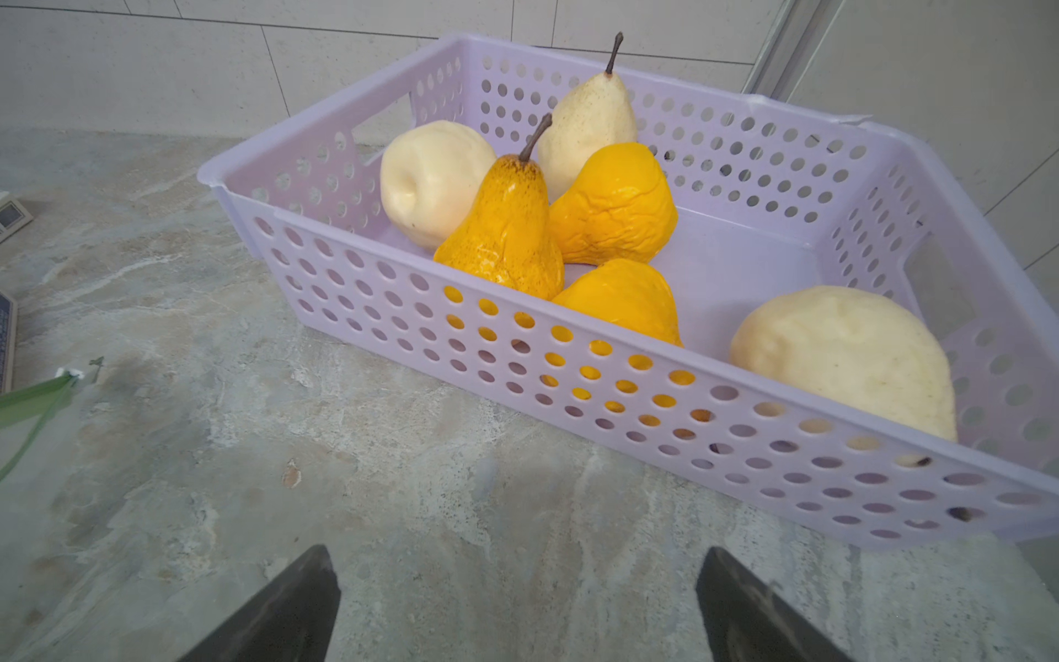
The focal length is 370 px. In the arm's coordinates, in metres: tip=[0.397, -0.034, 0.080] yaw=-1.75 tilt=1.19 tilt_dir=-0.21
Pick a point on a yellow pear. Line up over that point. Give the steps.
Yellow pear: at (502, 246)
Where the gripper would land: (503, 610)
Offset right in the image ≈ -0.008 m
Offset up in the image ≈ 0.124 m
Image right, in the arm's axes = (cos(yaw), sin(yaw)) = (cos(-1.75), sin(-1.75)) = (-0.178, -0.984)
Image up, in the arm's axes = (-sin(yaw), cos(yaw)) = (0.984, -0.178)
Move = offset right · image right + offset up · image up = -0.008 · (-0.178, -0.984) + 0.124 · (0.984, -0.178) = (0.123, -0.014) m
New position = tip + move = (0.397, -0.034) + (0.123, -0.014) = (0.520, -0.048) m
Length of the move = √(0.123² + (-0.014)²) = 0.124 m
Lined up before moving (within 0.02 m)? 0.124 ≥ 0.02, so no
